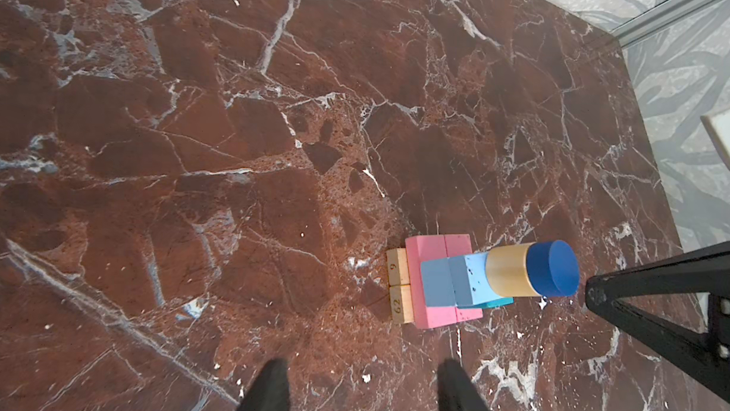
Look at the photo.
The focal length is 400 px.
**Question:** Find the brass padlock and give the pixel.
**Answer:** I can't see the brass padlock here.

